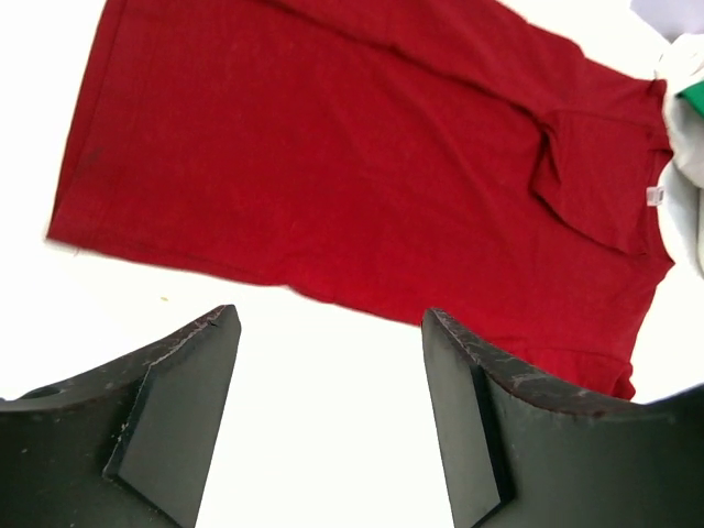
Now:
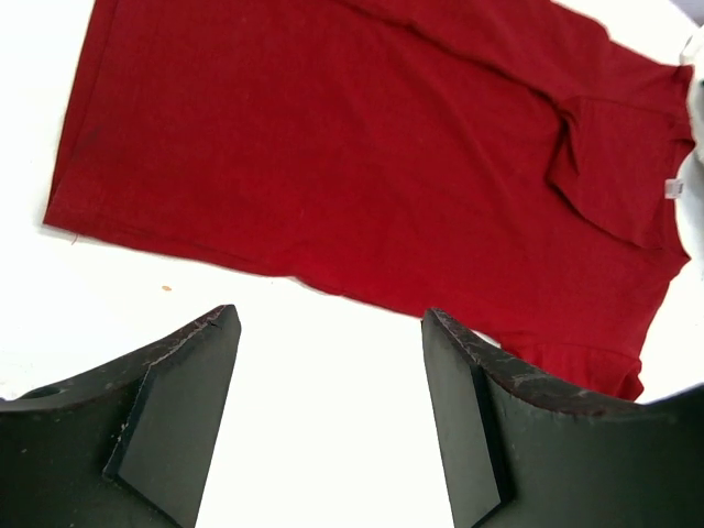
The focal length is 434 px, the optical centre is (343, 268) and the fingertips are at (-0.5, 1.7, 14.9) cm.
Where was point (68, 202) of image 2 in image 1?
[70, 217]
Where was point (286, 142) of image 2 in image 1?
[277, 158]
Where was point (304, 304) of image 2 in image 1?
[299, 310]
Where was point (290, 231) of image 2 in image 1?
[283, 242]
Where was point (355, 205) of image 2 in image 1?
[345, 216]
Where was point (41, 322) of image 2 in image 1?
[44, 332]
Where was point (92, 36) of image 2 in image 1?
[93, 65]
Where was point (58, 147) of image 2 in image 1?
[61, 167]
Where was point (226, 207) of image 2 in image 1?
[220, 220]
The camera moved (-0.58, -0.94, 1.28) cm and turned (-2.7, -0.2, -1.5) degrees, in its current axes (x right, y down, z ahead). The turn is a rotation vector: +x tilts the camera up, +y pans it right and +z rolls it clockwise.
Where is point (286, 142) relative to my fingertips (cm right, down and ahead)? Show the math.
Same point in image 1: (277, 158)
Lens distortion: small
With the camera's turn undone = (277, 158) rotated by (2.7, 0.2, 1.5) degrees = (281, 134)
Disparity in y = 134 − 142 = -8 px, too small to triangulate
Estimated depth ≈ 31.8 cm
Right of the camera = (x − centre x) × depth / focal length = (286 − 343) × 31.8 / 434 = -4.2 cm
Down from the camera = (y − centre y) × depth / focal length = (142 − 268) × 31.8 / 434 = -9.2 cm
Offset = (right, down, depth) − fingertips = (-4.2, -9.2, 31.8) − (-0.5, 1.7, 14.9) = (-3.7, -10.9, 16.9) cm
Between the fingers? no
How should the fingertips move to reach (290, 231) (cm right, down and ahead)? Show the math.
Same point in image 1: (283, 242)
Lens distortion: small
With the camera's turn undone = (283, 242) rotated by (2.7, 0.2, 1.5) degrees = (285, 220)
Disparity in y = 220 − 231 = -11 px
Pixels from centre = 220 − 268 = -48 px
Depth = (focal length × move down − pixels from centre × move ahead) / disparity = (434 × (-0.94) − (-48) × 1.28) / (-11) = (-407.96 − (-61.44)) / (-11) = -346.52 / (-11) = 31.5 cm
Right of the camera = (x − centre x) × depth / focal length = (290 − 343) × 31.5 / 434 = -3.8 cm
Down from the camera = (y − centre y) × depth / focal length = (231 − 268) × 31.5 / 434 = -2.7 cm
Offset = (right, down, depth) − fingertips = (-3.8, -2.7, 31.5) − (-0.5, 1.7, 14.9) = (-3.3, -4.4, 16.6) cm
Between the fingers? no
